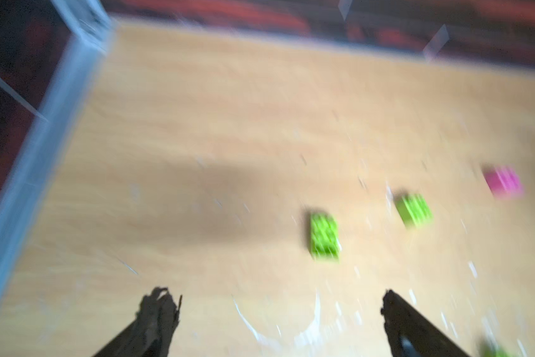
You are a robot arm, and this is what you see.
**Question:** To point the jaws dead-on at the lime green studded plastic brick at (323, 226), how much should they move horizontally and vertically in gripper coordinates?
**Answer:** right by 61 millimeters, then down by 79 millimeters

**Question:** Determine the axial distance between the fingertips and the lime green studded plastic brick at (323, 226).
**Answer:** roughly 156 millimeters

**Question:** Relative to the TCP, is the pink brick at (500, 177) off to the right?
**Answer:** yes

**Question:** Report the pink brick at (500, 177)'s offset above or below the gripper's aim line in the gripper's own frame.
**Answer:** down by 54 millimeters

